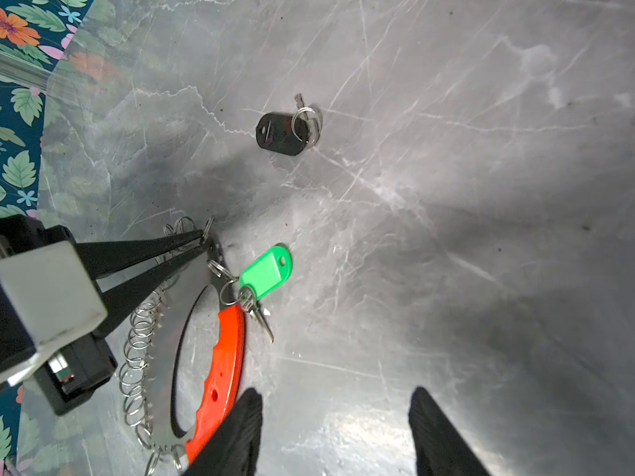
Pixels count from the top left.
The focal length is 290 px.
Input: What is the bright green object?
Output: A key tag
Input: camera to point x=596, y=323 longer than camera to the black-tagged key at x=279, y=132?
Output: No
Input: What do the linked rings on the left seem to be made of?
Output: They seem to be made of silvery metal.
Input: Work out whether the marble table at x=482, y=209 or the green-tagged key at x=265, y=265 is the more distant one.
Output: The green-tagged key is the farther one.
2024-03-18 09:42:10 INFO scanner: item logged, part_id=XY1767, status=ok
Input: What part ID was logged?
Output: The logged part ID is XY1767.
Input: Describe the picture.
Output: Keys with a black tag and a green tag lie on a grey marbled surface, near an orange-edged object, a row of metal rings and a black gripper, with floral fabric at the left edge.
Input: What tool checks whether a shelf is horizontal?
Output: A spirit level
